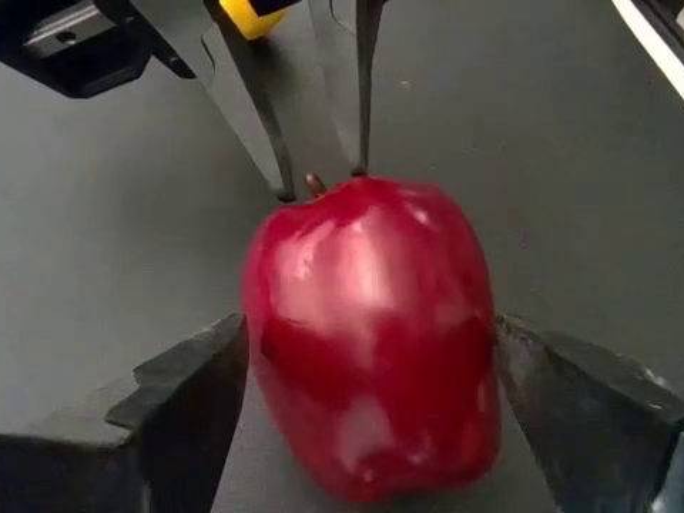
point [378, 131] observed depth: 22.6 centimeters
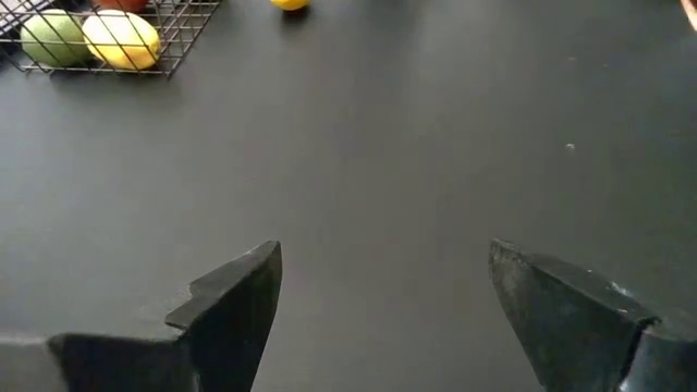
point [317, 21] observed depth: 40.0 centimeters
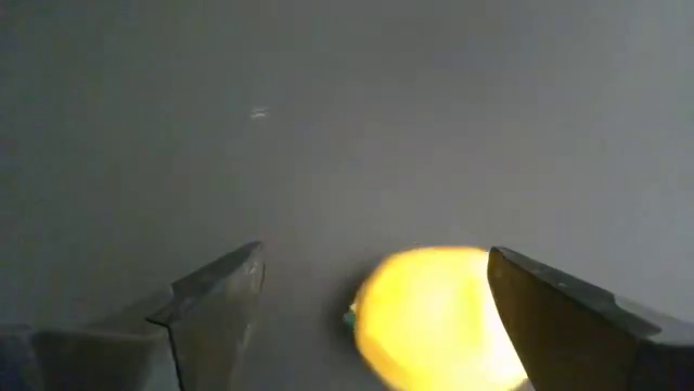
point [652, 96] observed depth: 24.6 centimeters
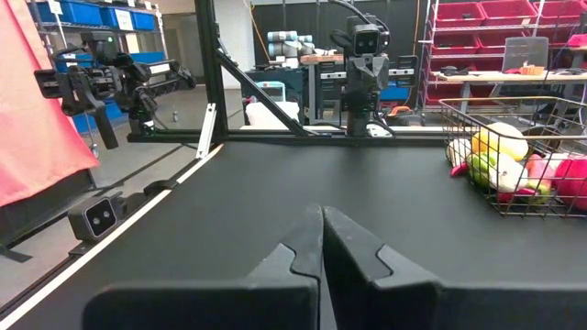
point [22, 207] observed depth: 202.5 centimeters
